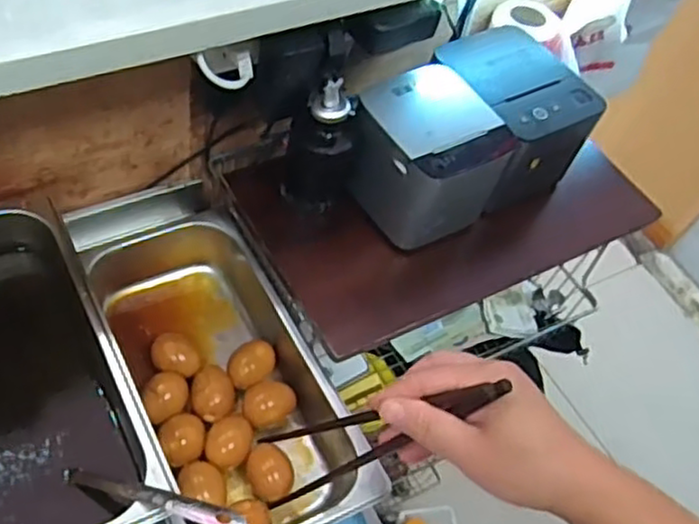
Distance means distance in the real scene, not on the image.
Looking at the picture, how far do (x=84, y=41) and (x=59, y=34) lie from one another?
0.016 metres

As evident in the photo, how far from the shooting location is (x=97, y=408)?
0.572m

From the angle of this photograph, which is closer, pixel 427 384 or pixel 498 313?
pixel 427 384

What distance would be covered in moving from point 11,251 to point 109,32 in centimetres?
25.2

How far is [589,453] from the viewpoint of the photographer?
0.422m

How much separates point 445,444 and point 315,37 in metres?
0.344

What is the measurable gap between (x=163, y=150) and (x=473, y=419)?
413 mm

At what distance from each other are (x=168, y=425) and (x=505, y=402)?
304mm

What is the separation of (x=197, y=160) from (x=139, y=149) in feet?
0.250

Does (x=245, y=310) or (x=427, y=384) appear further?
(x=245, y=310)

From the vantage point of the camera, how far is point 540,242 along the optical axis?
0.766 metres

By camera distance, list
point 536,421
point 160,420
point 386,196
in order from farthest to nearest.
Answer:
1. point 386,196
2. point 160,420
3. point 536,421

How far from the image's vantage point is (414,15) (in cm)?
63.1

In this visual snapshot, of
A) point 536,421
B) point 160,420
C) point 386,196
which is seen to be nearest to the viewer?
point 536,421

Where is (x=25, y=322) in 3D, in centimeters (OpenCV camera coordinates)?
(-29.4, 5.5, 60.7)

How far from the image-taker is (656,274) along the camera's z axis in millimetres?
1998

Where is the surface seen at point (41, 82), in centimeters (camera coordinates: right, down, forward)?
(-21.2, -12.3, 46.8)

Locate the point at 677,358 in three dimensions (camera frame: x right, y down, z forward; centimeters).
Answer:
(79.1, 24.0, 183.9)

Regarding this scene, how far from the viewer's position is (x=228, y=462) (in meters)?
0.592

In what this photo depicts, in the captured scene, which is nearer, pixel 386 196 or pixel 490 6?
pixel 386 196

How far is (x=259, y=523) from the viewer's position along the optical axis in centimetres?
57.0

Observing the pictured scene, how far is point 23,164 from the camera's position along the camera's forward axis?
613 mm

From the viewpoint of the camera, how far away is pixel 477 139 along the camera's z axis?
0.633 m
